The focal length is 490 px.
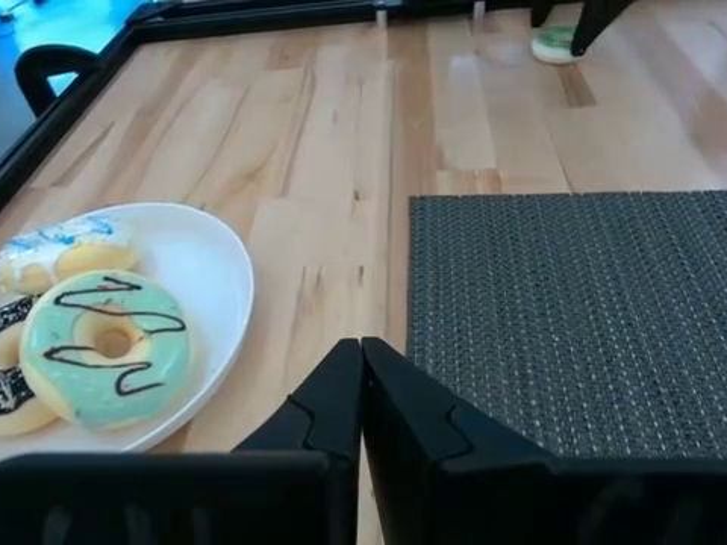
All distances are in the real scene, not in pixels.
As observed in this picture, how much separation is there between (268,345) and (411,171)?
17.8cm

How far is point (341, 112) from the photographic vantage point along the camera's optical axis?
44.3 cm

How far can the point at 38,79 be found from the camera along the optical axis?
1.693 feet

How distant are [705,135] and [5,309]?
47.9cm

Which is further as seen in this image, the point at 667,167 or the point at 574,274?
the point at 667,167

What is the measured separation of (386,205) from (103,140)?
0.960 ft

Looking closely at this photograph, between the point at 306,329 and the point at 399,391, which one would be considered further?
the point at 306,329

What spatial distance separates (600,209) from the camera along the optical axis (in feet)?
1.084

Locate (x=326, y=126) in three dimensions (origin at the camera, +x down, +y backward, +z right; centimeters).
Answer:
(-12.8, -42.9, -3.3)

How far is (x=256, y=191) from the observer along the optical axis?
14.67 inches

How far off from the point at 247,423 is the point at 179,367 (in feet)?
0.145

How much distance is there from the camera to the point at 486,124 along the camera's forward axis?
0.409m

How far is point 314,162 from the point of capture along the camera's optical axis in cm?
39.2

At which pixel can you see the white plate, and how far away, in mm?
(215, 273), 304 mm

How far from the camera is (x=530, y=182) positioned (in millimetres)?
355

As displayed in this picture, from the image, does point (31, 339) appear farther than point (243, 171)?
No

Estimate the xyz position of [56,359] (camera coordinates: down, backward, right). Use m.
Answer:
(0.039, -0.207, -0.138)

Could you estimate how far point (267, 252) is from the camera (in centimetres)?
32.6
